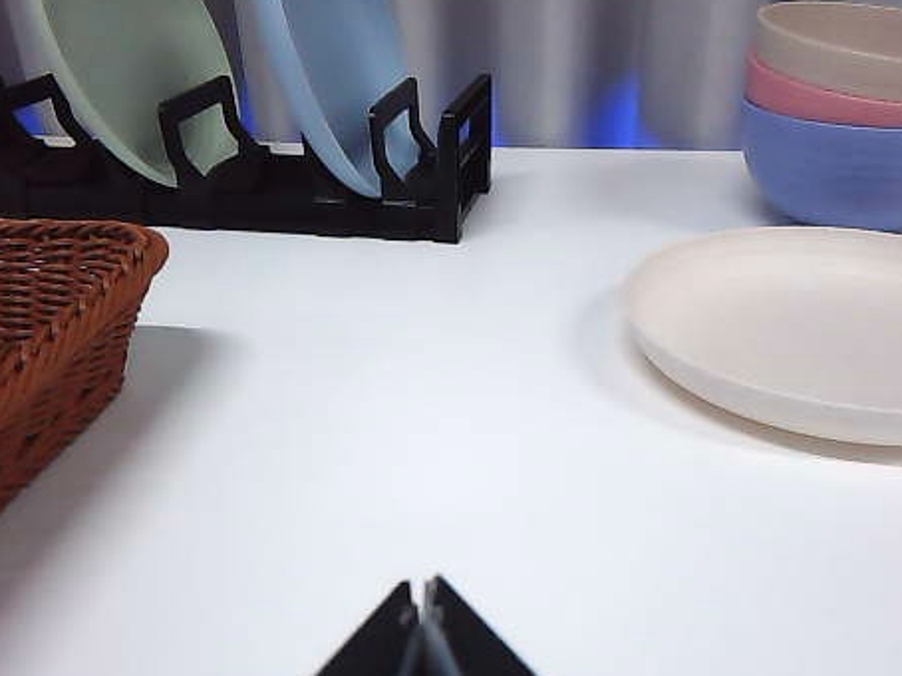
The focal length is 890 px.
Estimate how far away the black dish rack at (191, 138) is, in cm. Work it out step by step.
True size ≈ 9.0 cm
Endpoints: (190, 226), (192, 89)
Size in pixels = √((192 - 190)² + (226 - 89)²) = 137 px
Distance from the camera = focal length × true size / size in pixels = 890 × 9.0 / 137 = 58.5 cm
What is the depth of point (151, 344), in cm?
45.3
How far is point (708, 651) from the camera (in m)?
0.267
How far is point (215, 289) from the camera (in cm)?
51.1
